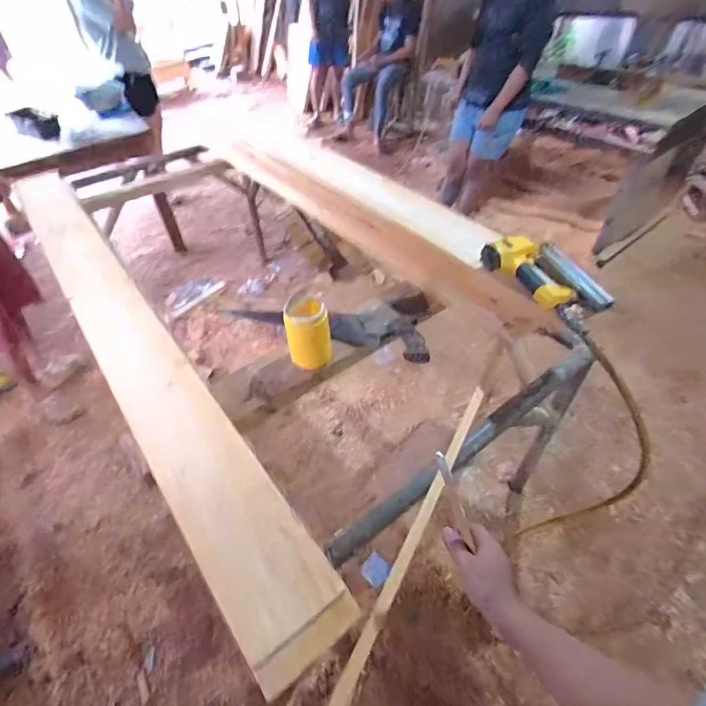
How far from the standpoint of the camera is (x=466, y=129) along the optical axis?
7.378 feet

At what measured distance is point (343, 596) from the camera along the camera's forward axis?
1.930 feet

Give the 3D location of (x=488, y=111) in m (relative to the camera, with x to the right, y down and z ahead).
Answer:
(0.661, -1.177, 2.082)

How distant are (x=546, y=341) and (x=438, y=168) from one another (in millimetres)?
1866

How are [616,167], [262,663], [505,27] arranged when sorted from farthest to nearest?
[616,167], [505,27], [262,663]

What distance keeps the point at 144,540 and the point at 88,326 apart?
97.9 centimetres

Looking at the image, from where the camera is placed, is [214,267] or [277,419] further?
[214,267]

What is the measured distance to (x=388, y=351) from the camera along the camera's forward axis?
189.1cm

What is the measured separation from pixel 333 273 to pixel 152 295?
1010 millimetres

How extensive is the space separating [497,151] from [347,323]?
1.788 m

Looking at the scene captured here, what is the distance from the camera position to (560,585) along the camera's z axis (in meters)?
1.337

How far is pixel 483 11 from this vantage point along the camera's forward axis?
2.019 meters

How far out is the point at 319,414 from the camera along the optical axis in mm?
1810

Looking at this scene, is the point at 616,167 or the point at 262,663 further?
the point at 616,167

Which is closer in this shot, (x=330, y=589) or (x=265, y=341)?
(x=330, y=589)

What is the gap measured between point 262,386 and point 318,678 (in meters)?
0.875

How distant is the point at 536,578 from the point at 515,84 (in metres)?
1.934

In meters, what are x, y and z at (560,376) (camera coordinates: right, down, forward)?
(0.480, 0.055, 0.988)

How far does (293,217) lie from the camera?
2265 millimetres

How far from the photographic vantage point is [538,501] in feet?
4.983

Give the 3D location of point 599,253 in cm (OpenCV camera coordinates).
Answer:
(131.1, -53.2, 227.4)

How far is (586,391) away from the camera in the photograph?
174.2 cm

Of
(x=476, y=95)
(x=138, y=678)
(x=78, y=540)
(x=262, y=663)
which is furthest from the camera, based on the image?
(x=476, y=95)
